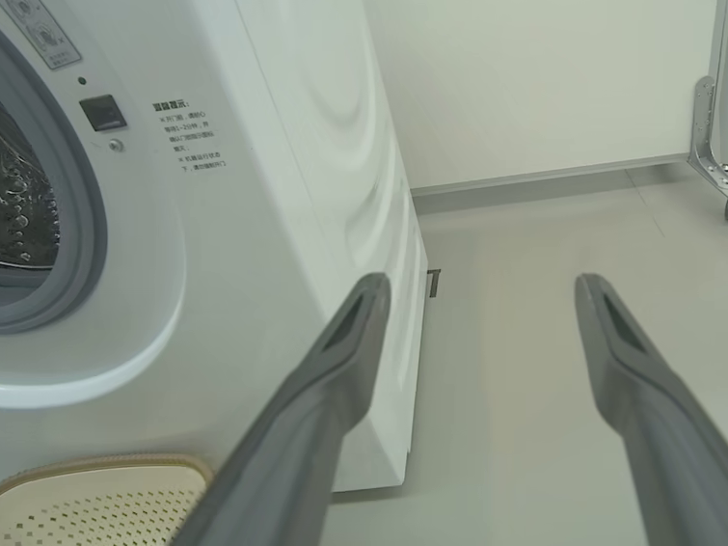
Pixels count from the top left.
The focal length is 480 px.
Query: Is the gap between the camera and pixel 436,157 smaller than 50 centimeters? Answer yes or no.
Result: no
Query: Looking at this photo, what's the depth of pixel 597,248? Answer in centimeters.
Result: Close to 79.4 centimeters.
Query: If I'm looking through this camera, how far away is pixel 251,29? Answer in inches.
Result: 12.9 inches.
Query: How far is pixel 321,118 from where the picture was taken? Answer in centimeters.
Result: Somewhere near 42.7 centimeters.
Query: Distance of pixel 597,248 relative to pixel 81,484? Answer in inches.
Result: Around 31.1 inches.
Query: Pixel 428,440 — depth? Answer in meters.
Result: Pixel 428,440 sits about 0.580 meters away.
